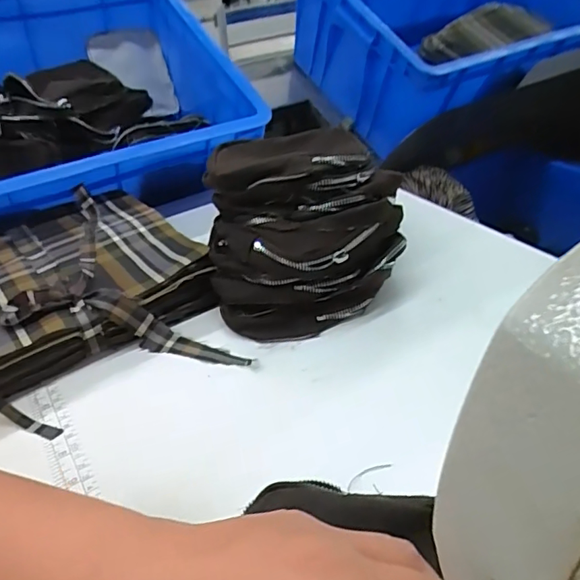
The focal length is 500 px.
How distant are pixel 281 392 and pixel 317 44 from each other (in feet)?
2.605

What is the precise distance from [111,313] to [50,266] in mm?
99

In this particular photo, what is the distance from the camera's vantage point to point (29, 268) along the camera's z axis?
17.62 inches

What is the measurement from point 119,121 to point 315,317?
0.439 meters

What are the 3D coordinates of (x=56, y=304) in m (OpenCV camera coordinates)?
(-0.184, 0.011, 0.398)

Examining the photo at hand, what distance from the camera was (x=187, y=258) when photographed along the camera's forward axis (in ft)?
1.447

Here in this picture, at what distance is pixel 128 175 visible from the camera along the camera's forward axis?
58.2cm

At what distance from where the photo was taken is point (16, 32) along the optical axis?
2.429 feet

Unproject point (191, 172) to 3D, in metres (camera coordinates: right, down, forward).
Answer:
(-0.123, -0.147, 0.633)

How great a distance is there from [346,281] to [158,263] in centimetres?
16.7

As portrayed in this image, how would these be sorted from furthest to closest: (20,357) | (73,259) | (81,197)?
(81,197) > (73,259) > (20,357)

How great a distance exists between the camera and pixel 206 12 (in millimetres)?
1572

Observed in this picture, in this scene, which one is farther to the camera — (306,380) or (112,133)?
(112,133)

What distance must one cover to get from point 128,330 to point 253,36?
94.2 centimetres

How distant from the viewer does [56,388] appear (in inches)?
15.02

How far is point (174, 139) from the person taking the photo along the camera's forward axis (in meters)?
0.583

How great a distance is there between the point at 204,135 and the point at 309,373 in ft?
1.156

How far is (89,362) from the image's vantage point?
403mm

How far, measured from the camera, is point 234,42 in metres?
1.112

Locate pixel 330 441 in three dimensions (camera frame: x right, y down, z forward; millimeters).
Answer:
(29, 111, 370)

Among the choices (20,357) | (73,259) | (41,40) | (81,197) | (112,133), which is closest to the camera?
(20,357)

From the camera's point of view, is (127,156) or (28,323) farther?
(127,156)
